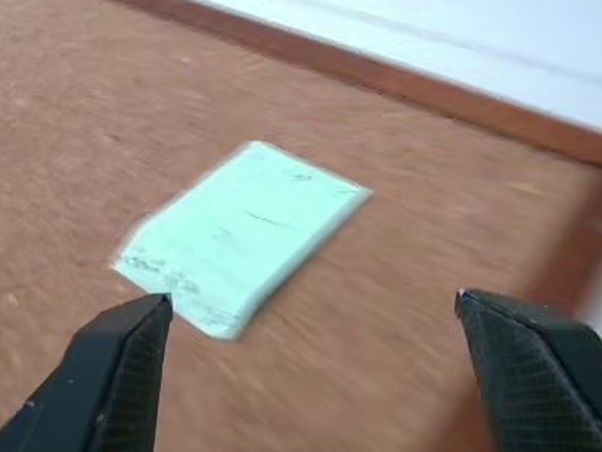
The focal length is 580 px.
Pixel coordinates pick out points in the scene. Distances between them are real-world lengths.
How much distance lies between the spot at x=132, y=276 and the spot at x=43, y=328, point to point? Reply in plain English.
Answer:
About 3.1 cm apart.
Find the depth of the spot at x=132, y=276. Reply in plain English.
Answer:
18.0 cm from the camera.
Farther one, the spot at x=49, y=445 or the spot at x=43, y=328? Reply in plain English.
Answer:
The spot at x=43, y=328 is further away.
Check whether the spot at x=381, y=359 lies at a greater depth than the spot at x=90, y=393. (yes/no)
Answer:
Yes.
